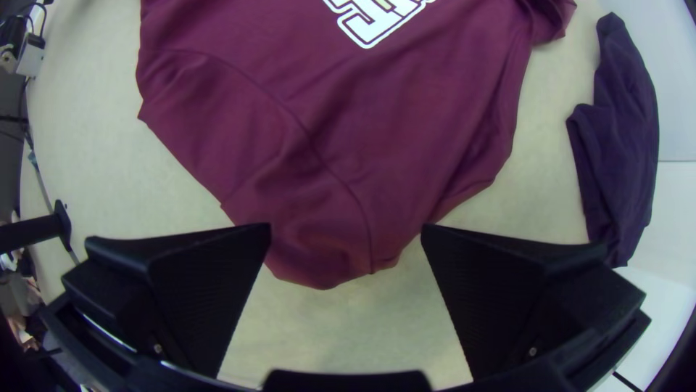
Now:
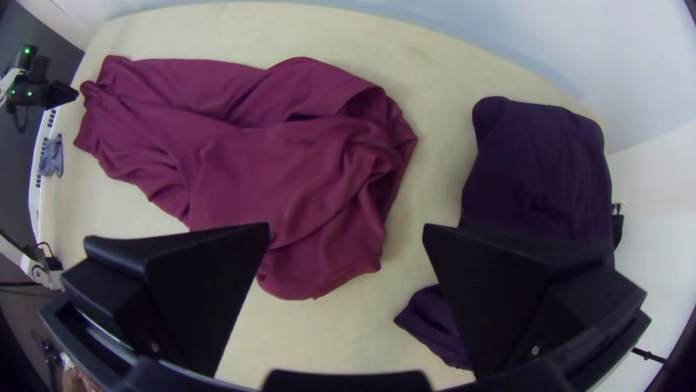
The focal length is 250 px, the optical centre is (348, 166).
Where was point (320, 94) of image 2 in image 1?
out of view
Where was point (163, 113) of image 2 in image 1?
out of view
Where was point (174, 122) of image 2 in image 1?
out of view
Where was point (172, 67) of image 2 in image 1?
out of view
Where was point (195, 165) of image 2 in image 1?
out of view
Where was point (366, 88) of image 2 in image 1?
out of view
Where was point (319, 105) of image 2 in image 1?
out of view
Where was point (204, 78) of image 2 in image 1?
out of view
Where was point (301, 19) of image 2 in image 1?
out of view
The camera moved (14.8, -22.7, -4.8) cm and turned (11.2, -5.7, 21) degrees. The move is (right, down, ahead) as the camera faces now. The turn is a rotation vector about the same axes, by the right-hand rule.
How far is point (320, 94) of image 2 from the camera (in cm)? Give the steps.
In image 1: out of view, so can't triangulate
Depth ≈ 20.0 cm
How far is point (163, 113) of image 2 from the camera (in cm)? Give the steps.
In image 1: out of view, so can't triangulate
Depth ≈ 23.2 cm
